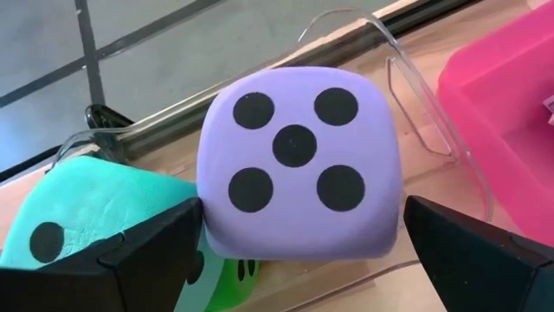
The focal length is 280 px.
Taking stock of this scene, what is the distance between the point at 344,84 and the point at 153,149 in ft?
0.851

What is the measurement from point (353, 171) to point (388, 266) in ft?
0.584

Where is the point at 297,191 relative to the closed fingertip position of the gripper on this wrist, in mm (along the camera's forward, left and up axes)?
(-10, 4, 7)

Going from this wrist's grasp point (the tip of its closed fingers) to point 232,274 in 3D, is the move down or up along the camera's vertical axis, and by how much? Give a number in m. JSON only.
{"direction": "down", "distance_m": 0.059}

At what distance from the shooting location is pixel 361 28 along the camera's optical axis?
0.285m

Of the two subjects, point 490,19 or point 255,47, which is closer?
point 490,19

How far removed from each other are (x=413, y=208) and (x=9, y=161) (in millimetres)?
2043

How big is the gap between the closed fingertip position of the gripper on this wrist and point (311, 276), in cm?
16.4

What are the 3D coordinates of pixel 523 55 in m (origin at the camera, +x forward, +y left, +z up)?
(0.259, -0.228, 0.097)

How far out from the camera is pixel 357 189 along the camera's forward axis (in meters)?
0.098

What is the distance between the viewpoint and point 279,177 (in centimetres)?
10.1

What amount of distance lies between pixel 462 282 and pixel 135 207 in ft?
0.398

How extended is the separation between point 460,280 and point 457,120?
218 mm

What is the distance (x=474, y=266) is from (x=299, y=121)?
69 millimetres

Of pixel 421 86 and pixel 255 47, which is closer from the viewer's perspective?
pixel 421 86

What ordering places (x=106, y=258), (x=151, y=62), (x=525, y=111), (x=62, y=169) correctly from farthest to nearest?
1. (x=151, y=62)
2. (x=525, y=111)
3. (x=62, y=169)
4. (x=106, y=258)

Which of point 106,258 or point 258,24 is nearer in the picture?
point 106,258

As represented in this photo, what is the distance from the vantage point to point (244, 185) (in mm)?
102

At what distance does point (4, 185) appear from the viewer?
35.0 cm

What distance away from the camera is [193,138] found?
30.3cm

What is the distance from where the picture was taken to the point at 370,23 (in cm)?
28.5

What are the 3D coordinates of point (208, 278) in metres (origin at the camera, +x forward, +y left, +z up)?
(0.166, 0.042, -0.071)

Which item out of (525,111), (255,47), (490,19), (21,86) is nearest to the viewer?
(525,111)

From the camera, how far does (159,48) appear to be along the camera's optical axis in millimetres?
1470

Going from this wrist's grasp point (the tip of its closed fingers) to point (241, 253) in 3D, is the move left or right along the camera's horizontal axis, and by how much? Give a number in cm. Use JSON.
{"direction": "left", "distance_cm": 2.4}

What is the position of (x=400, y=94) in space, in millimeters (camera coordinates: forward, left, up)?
(273, -118, 63)

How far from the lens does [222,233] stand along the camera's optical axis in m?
0.101
